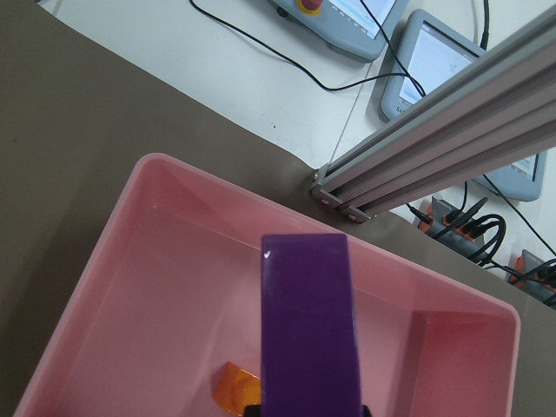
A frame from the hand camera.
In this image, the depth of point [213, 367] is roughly 0.336m.
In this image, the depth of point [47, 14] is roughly 0.361m.
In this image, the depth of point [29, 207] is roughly 0.319m.
